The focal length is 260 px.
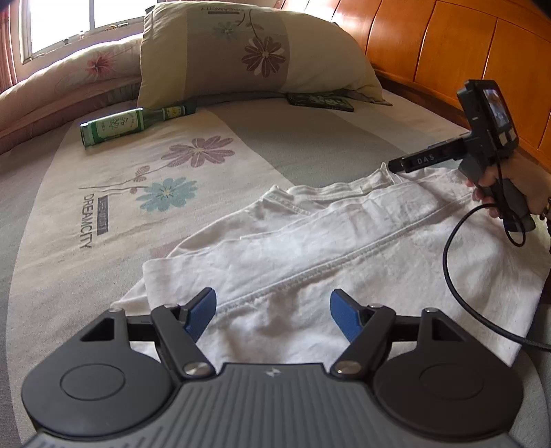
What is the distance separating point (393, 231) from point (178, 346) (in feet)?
0.71

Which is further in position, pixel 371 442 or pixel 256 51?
pixel 256 51

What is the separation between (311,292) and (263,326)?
0.04 m

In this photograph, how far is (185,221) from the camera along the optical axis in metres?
0.25

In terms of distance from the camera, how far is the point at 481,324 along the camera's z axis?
0.16m

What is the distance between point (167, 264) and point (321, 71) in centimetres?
59.6

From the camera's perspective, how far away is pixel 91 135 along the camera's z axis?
0.37 meters

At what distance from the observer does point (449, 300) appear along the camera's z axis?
17.2 centimetres

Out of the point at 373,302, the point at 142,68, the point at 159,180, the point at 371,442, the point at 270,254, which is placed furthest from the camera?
the point at 142,68

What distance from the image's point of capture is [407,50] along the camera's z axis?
0.68 m

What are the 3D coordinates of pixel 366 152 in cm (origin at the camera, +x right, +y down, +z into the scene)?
(14.8, -12.5, 37.2)

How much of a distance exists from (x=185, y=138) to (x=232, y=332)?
343 mm

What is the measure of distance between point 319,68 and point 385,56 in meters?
0.51

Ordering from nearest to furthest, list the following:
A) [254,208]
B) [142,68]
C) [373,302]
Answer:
[373,302] < [254,208] < [142,68]

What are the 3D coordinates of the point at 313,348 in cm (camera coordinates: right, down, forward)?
(2.5, 7.2, 14.7)

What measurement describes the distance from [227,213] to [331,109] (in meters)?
0.43

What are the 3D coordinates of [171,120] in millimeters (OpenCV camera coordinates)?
(-202, -223, 448)

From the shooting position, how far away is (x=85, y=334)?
70 mm

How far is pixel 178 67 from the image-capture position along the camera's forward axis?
0.43 metres

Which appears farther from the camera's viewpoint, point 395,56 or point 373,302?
point 395,56

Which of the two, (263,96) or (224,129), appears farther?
(263,96)

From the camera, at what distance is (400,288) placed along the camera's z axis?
0.18 metres

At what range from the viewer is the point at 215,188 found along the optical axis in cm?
28.8
